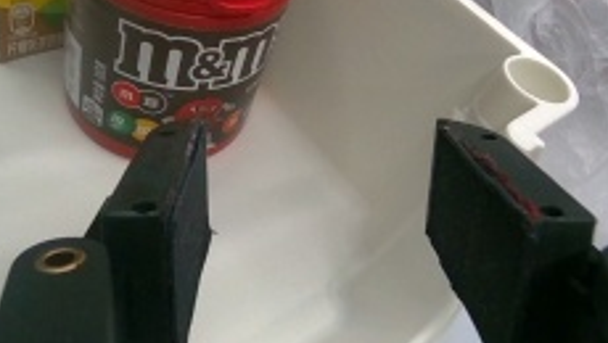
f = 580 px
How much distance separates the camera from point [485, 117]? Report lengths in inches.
5.6 in from the camera.
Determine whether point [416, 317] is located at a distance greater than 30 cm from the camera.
no
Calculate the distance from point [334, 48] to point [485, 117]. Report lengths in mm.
Best guess: 62 mm.
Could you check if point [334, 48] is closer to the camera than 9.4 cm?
no
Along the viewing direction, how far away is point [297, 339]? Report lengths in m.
About 0.165 m from the camera.
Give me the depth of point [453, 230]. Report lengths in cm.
It's 9.7 cm away.
